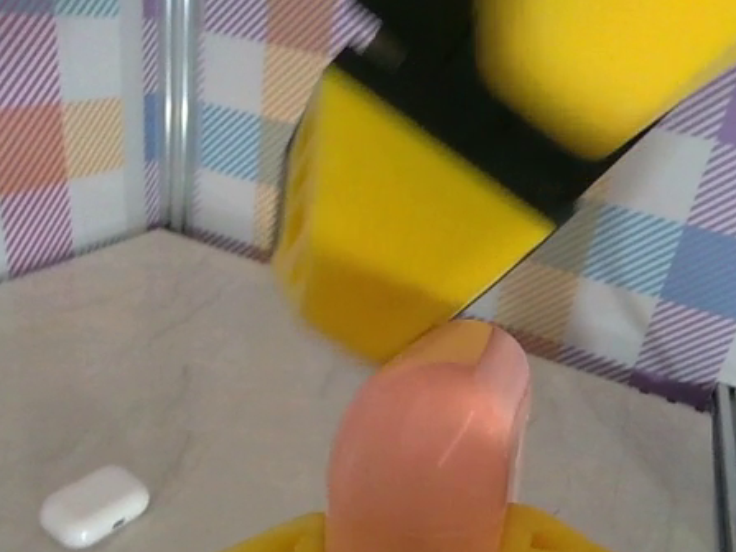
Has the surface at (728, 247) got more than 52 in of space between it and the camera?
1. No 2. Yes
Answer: 1
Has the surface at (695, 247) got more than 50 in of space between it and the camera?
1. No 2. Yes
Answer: 1
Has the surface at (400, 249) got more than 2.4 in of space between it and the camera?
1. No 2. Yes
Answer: 2
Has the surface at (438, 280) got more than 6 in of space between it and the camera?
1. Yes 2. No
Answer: 2
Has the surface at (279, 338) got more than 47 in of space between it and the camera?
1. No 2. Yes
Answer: 1
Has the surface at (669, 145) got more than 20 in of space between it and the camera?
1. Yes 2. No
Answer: 1
